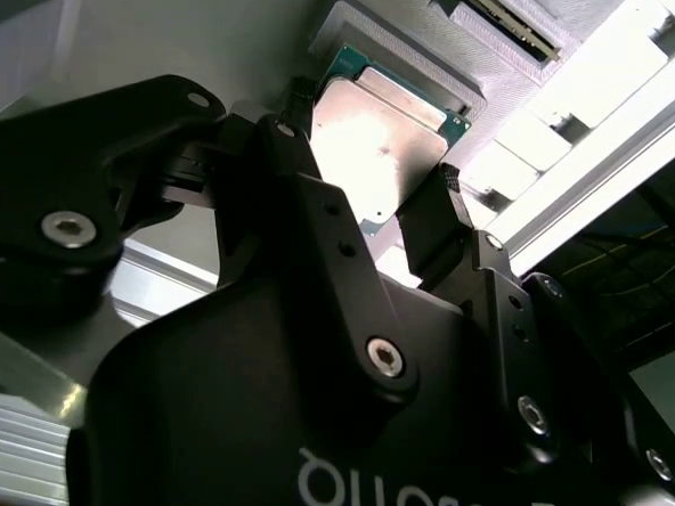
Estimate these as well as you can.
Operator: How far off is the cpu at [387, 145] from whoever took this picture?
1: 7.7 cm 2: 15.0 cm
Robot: 2
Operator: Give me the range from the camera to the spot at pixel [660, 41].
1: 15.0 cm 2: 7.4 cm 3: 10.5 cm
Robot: 1
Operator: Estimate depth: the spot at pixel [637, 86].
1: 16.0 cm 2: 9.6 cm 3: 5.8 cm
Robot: 1
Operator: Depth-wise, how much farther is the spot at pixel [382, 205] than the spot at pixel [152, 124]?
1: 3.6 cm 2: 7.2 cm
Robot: 2
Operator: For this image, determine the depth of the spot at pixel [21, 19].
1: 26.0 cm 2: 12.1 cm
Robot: 2
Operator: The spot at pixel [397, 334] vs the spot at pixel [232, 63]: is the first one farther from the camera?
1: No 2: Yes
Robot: 1
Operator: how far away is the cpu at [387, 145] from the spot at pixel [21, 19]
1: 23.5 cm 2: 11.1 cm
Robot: 2
